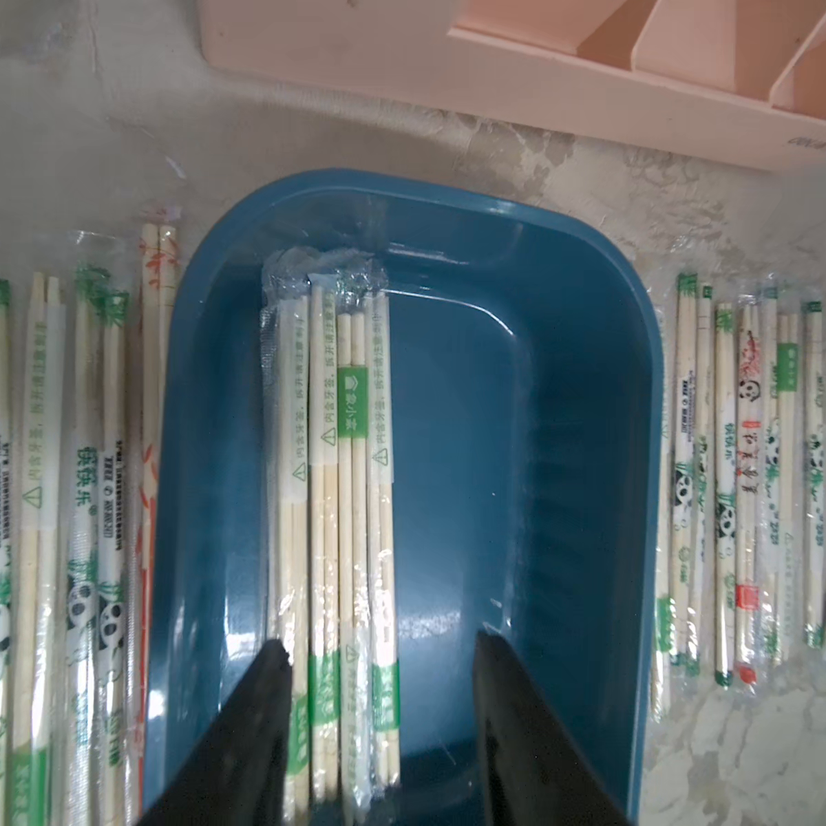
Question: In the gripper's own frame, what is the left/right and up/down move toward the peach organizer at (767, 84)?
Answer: 165 millimeters to the right, then 113 millimeters up

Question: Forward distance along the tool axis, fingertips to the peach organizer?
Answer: 175 millimeters

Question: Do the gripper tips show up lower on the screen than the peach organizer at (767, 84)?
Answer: yes

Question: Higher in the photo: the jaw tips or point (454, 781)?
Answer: the jaw tips

